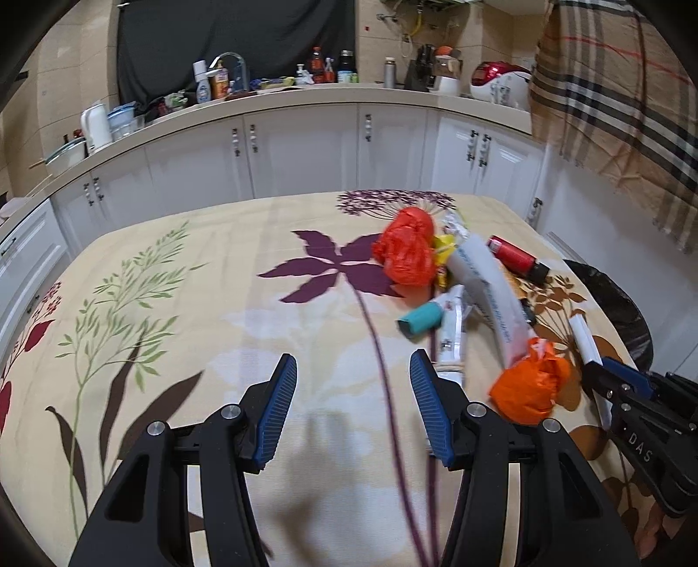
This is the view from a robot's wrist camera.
- When you look at this picture and think about how far things are from the camera, which would you say is nearer, point (428, 172) or point (550, 261)?
- Point (550, 261).
- Camera distance of point (272, 333)?
- 0.182 m.
- Determine the distance from point (232, 223) to point (428, 172).
- 1.022 m.
- closer one? point (352, 79) / point (246, 357)
- Point (246, 357).
- From the camera, how far is point (232, 223)?
- 0.309 m.
- Estimate the distance between the camera and point (574, 360).
- 0.154 m.
